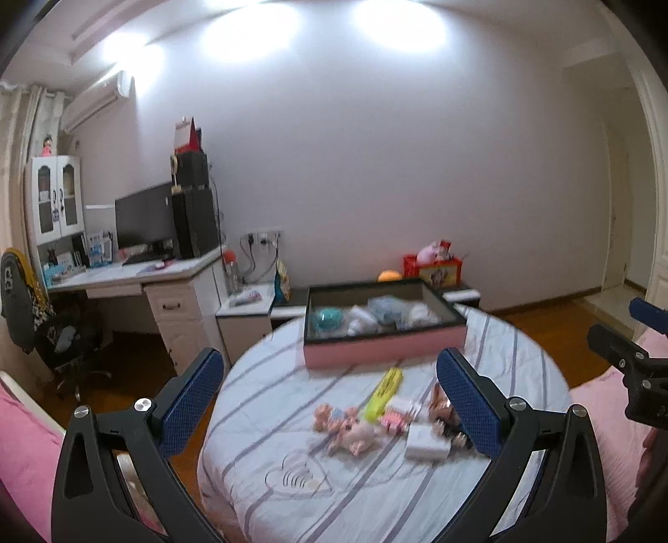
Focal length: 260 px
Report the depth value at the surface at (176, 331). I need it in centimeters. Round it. 112 cm
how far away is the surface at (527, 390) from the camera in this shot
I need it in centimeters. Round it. 26 cm
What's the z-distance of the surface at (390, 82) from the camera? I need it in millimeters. 1257 mm
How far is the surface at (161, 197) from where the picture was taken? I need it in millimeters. 1273 mm
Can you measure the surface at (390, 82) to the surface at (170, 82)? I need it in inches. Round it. 60 in
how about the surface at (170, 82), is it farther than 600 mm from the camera Yes
